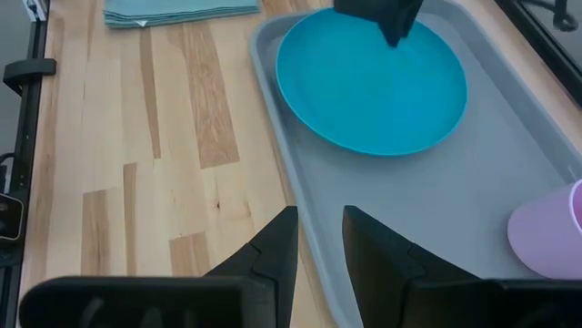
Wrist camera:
- Operator question: how far should I jog the arm left/right and up/down to center on the pink cup @ (544,230)? Report lengths in centimeters. Number only. Count right and up as positive.
= [+23, -10]
- How far are the pincers' tips from the tray @ (443,194)? Report lengths in centimeters. Number only.
= 30
- How far does the TCP still need to travel forward to reach the level of the pink cup @ (544,230)? Report lengths in centimeters. Number only.
= 15
